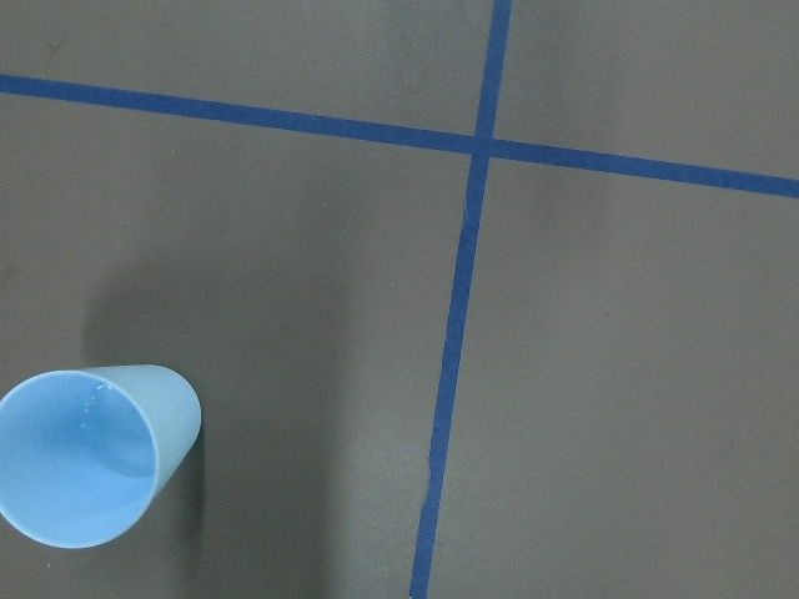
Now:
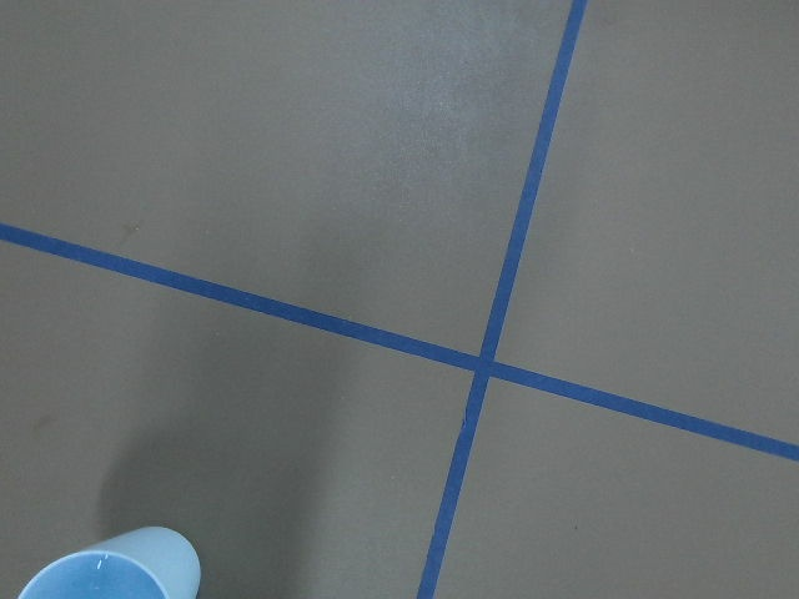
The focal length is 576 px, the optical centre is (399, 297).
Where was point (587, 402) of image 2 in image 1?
[608, 172]
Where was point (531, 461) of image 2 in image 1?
[548, 247]
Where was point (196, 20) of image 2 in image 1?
out of view
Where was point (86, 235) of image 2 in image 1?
[10, 61]
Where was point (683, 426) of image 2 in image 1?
[726, 184]
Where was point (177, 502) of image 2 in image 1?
[165, 338]
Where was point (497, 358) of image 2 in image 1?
[496, 135]
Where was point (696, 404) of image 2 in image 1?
[740, 158]
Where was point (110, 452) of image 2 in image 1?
[85, 295]
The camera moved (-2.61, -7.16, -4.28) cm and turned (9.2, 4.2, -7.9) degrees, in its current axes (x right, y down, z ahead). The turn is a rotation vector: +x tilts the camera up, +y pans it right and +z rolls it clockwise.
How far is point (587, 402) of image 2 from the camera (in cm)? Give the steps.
Match in image 1: (608, 172)
Lens distortion: small
With the camera's turn undone = (608, 172) rotated by (-9.2, -4.2, 7.9) degrees = (566, 294)
Shift in y = 294 − 402 = -108 px
Pixels from centre = 294 − 297 = -3 px
Depth = (focal length × move down − pixels from centre × move ahead) / shift = (576 × (-7.16) − (-3) × (-4.28)) / (-108) = (-4124.16 − 12.84) / (-108) = -4137 / (-108) = 38.3 cm
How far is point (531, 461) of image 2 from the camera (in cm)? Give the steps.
Match in image 1: (548, 247)
Lens distortion: small
With the camera's turn undone = (548, 247) rotated by (-9.2, -4.2, 7.9) degrees = (503, 357)
Shift in y = 357 − 461 = -104 px
Pixels from centre = 357 − 297 = 60 px
Depth = (focal length × move down − pixels from centre × move ahead) / shift = (576 × (-7.16) − 60 × (-4.28)) / (-104) = (-4124.16 − (-256.8)) / (-104) = -3867.36 / (-104) = 37.2 cm
